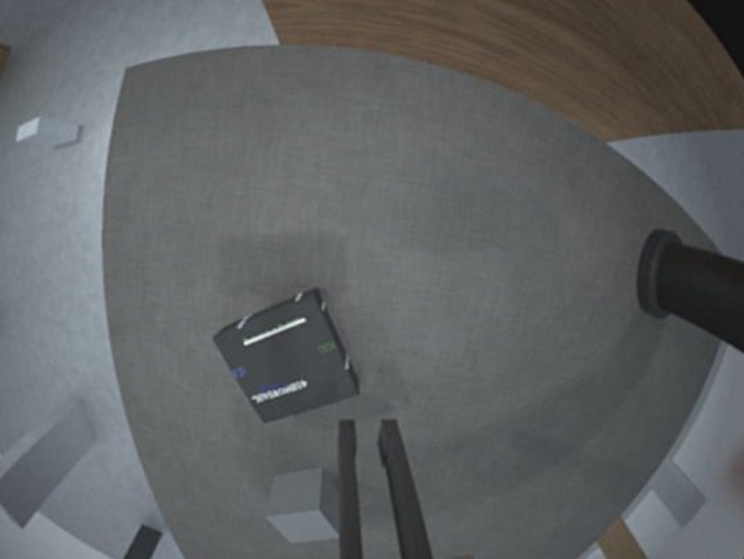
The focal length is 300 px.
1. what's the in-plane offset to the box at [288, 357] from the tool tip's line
1.7 inches left / 0.4 inches up
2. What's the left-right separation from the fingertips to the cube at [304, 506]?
1.5 inches left
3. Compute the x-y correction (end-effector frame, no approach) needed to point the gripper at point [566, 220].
6.2 inches right / 4.3 inches up
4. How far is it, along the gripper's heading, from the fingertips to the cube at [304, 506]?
1.3 inches
